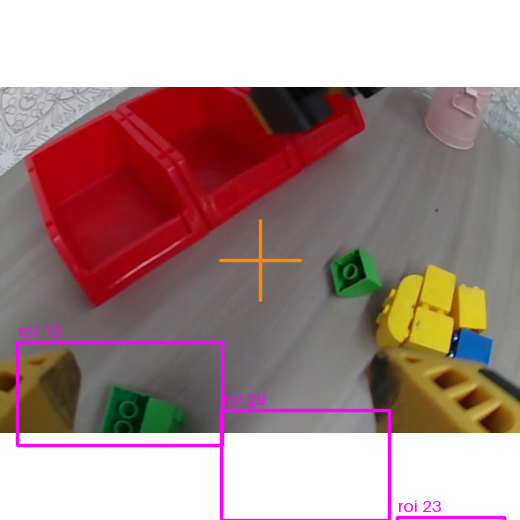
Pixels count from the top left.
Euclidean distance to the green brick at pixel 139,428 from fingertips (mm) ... 161
